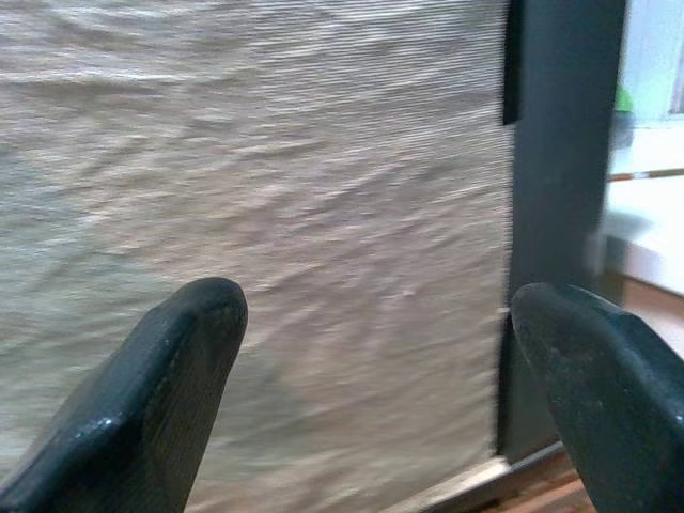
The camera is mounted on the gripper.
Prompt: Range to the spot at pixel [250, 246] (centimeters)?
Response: approx. 21.8 cm

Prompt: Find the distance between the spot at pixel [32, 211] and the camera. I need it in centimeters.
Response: approx. 19.0 cm

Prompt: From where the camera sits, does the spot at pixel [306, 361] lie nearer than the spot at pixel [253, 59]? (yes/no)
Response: no

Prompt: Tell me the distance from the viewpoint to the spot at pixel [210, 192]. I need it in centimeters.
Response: approx. 20.7 cm

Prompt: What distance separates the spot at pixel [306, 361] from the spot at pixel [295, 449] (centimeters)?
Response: approx. 5.9 cm

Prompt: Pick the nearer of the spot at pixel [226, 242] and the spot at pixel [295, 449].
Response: the spot at pixel [226, 242]

